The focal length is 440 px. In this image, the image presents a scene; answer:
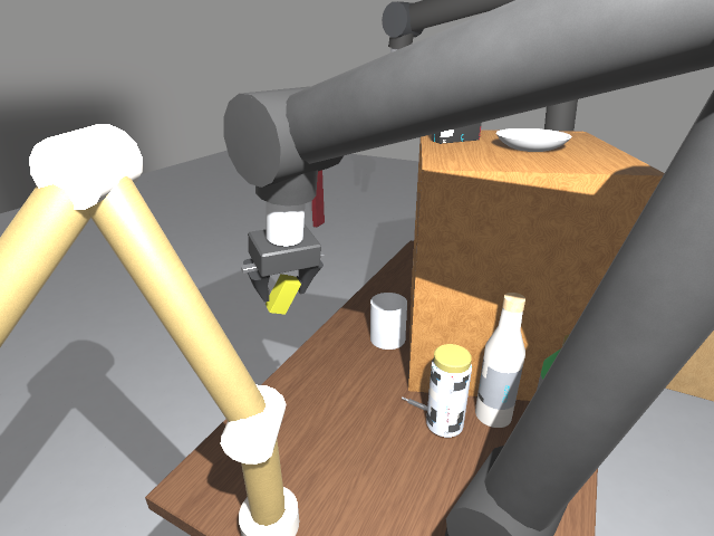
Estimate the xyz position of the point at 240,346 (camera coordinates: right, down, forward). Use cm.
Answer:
(-58.1, 39.2, 217.8)

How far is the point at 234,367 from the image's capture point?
0.446m

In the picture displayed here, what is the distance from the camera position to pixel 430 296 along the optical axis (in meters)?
0.702

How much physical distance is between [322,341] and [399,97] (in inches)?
26.17

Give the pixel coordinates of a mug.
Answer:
(388, 322)

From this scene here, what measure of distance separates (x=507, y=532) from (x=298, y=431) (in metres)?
0.380

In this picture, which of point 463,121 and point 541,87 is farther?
point 463,121

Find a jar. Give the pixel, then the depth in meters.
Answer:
(449, 390), 0.652 meters

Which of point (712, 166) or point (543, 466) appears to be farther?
point (543, 466)

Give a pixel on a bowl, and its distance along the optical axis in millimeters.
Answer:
(532, 135), 765 millimeters

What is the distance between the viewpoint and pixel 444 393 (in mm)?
657

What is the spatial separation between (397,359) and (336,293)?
1.775 m

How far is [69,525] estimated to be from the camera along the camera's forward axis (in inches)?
54.05

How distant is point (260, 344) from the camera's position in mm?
2193

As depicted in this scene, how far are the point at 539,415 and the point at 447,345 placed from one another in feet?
0.987

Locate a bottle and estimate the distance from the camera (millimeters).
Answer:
[502,365], 663 millimeters

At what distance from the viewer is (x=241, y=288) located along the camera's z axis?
2.695 meters

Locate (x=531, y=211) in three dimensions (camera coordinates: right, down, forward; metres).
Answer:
(0.247, -0.080, 0.619)

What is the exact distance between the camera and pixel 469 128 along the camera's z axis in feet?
2.552

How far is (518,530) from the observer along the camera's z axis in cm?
42.2

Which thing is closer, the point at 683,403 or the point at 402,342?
the point at 402,342
